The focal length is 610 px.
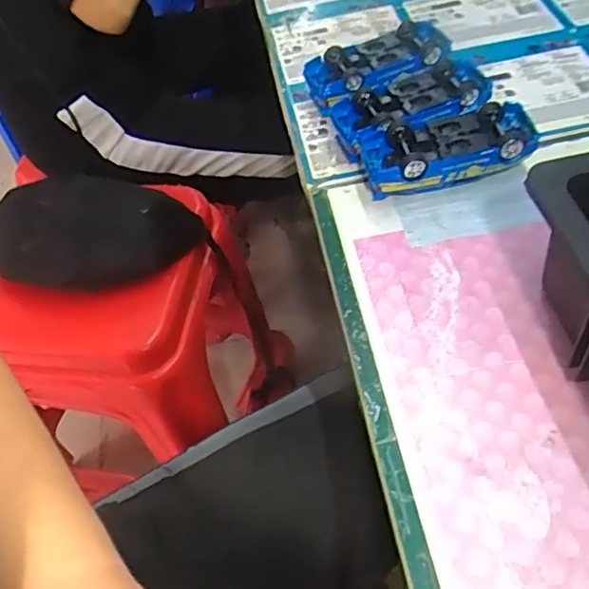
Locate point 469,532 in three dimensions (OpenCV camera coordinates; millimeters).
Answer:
(96, 131, 333)

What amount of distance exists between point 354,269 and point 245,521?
0.219 metres

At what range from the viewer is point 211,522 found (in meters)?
0.479

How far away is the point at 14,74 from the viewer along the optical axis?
86.2 cm

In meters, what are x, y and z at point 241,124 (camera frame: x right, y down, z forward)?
(-0.097, -0.311, 1.109)

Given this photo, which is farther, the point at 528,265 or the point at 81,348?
the point at 81,348

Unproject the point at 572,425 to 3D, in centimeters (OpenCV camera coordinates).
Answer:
(16.8, 7.9, 36.7)

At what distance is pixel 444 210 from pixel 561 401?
18.2 centimetres

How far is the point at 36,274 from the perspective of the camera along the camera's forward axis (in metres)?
0.734

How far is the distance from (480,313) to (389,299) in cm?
6.4

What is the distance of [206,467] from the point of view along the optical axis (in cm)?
49.6

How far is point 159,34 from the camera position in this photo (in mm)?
1119

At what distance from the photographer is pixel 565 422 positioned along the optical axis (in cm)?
36.8

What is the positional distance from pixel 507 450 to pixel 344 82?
351mm

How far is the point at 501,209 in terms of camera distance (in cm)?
49.5

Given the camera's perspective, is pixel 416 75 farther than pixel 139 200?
No

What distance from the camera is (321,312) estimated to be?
1671mm

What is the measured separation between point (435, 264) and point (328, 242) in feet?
0.278

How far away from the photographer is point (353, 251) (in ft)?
1.548

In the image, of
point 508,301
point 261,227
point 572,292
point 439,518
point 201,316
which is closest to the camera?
point 439,518

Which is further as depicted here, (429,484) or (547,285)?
(547,285)

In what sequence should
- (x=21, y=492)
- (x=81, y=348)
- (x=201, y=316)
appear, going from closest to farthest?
(x=21, y=492) < (x=81, y=348) < (x=201, y=316)

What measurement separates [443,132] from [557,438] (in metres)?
0.255
